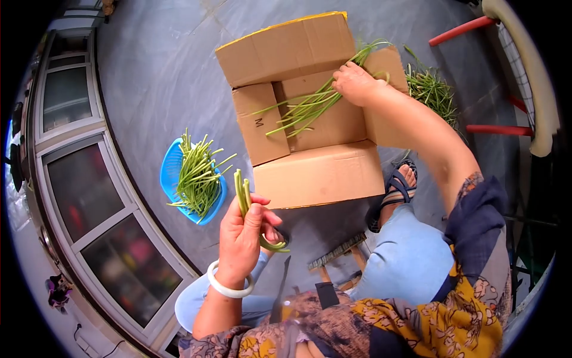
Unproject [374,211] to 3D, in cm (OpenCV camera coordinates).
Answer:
(30.4, 12.5, 55.6)

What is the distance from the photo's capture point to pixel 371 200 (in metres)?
0.552

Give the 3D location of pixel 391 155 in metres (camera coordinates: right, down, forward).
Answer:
(0.331, -0.059, 0.491)

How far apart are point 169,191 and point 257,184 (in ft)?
1.364

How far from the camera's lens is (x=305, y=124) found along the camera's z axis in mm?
515

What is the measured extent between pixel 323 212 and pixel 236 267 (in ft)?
1.451

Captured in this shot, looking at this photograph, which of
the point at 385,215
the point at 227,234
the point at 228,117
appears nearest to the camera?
the point at 227,234

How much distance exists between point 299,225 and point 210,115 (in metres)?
0.507

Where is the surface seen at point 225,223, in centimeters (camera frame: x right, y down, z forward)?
(-7.9, 6.6, 23.3)

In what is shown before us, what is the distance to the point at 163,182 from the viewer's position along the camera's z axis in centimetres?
61.0

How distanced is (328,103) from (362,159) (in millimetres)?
190

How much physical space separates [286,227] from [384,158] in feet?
1.358

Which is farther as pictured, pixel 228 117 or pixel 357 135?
pixel 228 117

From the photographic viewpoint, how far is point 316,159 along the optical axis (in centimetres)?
45.5

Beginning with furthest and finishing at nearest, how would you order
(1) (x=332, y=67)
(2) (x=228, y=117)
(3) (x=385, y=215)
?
(2) (x=228, y=117), (3) (x=385, y=215), (1) (x=332, y=67)

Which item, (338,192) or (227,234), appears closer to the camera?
(227,234)

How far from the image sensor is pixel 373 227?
56.1 cm

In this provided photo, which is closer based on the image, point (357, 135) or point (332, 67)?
point (332, 67)

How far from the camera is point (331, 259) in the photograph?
0.633 metres

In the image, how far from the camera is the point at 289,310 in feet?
0.818

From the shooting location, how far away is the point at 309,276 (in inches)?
27.85

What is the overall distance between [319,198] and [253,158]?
20.4cm

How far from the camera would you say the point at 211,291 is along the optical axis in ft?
0.721
